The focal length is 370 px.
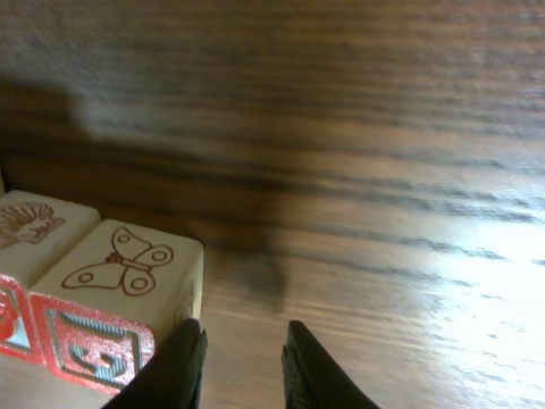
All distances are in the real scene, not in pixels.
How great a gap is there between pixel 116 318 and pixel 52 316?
0.65 inches

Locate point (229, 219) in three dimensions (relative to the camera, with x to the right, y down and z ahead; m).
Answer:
(-0.011, 0.004, 0.094)

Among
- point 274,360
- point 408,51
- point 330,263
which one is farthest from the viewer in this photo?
point 274,360

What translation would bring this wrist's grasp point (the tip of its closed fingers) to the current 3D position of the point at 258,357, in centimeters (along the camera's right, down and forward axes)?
(0.4, 1.4, 2.2)

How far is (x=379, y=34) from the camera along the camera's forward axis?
2.71 inches

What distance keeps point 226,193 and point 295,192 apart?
17 millimetres

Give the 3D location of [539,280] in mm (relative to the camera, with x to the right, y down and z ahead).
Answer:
(59, 17, 87)

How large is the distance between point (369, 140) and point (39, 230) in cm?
8.3

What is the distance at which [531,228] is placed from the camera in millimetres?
81

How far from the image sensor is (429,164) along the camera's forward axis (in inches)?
3.10

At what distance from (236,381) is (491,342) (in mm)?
77

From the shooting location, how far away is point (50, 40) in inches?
3.12

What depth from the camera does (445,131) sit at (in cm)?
7.5

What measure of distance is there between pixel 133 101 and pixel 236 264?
49 mm

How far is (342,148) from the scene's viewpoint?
8.0cm

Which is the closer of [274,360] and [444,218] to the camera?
[444,218]

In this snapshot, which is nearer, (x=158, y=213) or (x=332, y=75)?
(x=332, y=75)

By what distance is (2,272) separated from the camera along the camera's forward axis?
0.249 ft

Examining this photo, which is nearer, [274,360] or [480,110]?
[480,110]

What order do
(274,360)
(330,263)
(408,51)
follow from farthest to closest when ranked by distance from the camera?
(274,360) → (330,263) → (408,51)

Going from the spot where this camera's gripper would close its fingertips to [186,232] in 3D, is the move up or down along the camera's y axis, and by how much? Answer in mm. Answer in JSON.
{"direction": "up", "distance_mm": 27}

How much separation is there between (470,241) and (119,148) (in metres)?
0.09

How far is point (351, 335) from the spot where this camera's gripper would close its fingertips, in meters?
0.03

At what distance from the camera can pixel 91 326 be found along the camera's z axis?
0.251 feet

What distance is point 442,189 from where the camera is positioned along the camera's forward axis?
0.08 meters

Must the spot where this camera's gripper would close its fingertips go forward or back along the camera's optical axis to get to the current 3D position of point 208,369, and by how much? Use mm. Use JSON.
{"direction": "forward", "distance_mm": 30}

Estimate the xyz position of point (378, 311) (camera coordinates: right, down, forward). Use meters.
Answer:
(0.028, 0.028, 0.099)
